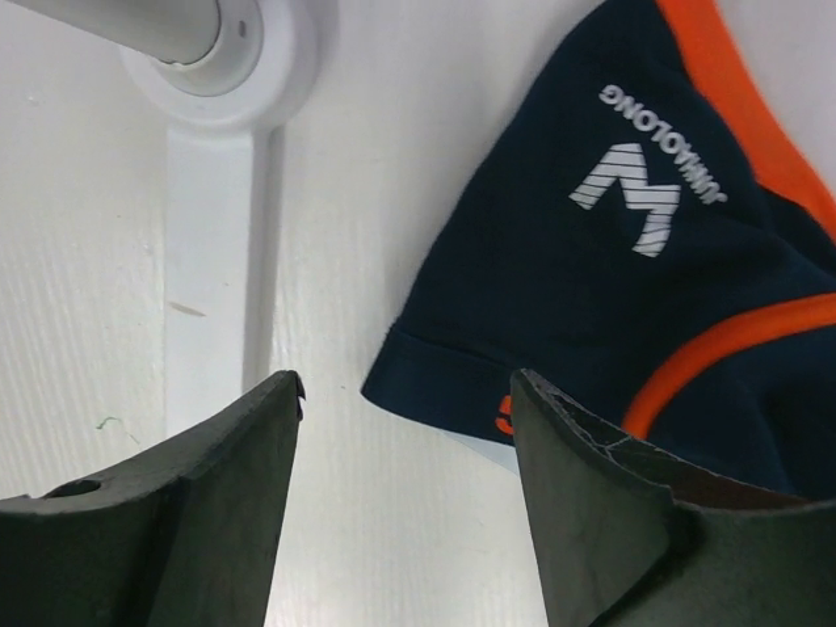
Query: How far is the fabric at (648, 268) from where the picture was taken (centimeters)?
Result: roughly 19.3 cm
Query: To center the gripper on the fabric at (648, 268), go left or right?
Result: right
